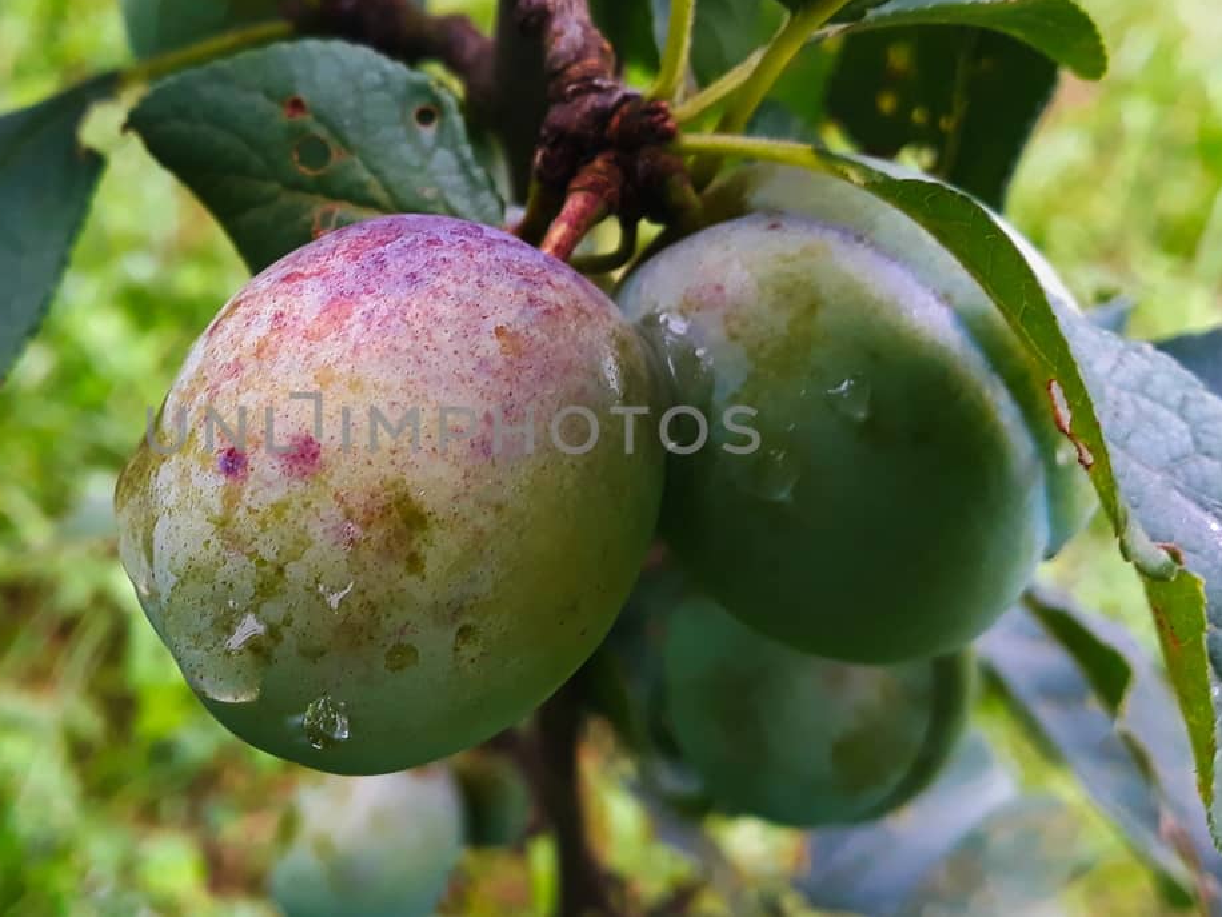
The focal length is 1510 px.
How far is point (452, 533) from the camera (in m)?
0.10
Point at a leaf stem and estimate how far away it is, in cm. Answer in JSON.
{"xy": [801, 36], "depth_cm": 12.7}
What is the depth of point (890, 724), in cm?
18.8
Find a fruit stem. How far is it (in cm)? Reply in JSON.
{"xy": [758, 151], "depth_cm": 12.6}
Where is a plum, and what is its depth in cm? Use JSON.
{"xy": [394, 493], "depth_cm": 10.1}
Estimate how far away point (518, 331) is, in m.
0.11
